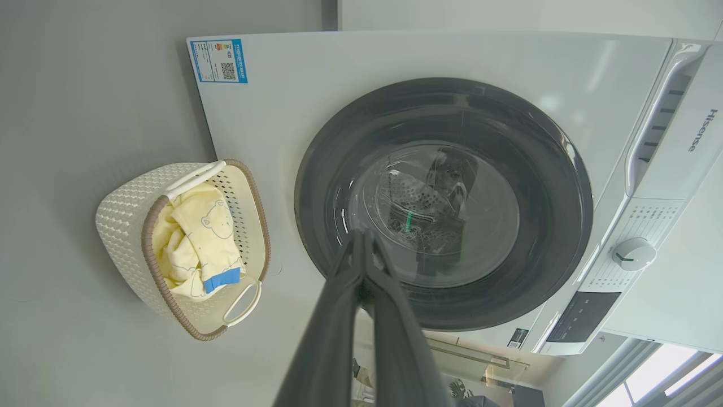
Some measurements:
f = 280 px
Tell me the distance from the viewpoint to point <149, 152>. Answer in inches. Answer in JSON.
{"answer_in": 18.9}
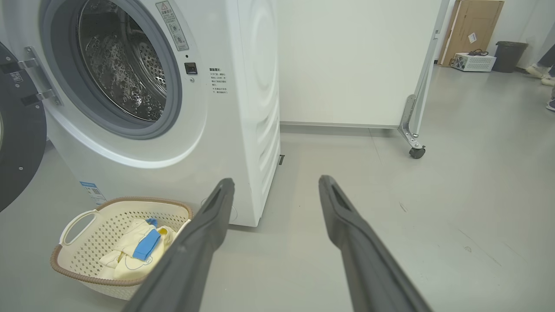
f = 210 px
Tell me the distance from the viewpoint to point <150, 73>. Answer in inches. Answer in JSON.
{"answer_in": 26.5}
